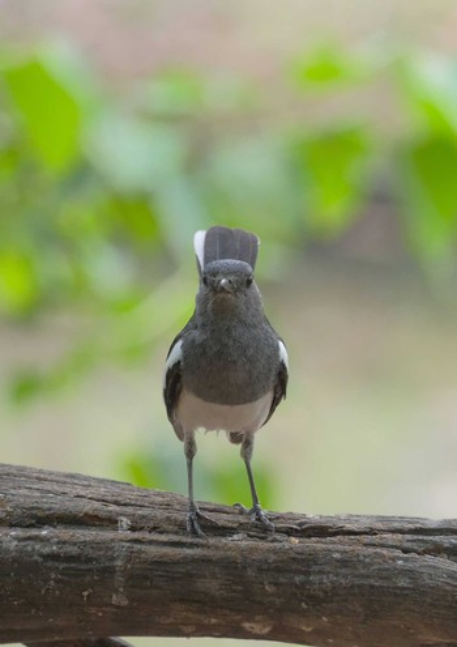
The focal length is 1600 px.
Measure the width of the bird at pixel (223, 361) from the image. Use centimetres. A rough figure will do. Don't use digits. Six centimetres.
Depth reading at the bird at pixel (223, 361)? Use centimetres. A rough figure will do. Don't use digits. Seventy-seven centimetres.
